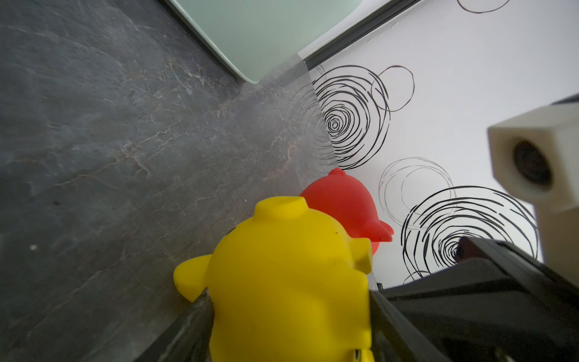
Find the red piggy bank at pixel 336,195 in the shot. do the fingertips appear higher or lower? In the shot, the fingertips appear lower than the red piggy bank at pixel 336,195.
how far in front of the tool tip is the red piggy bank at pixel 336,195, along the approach About 6in along the axis.
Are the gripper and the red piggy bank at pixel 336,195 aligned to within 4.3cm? no
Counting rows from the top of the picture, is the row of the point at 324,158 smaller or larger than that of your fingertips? The row number is smaller for the point at 324,158.
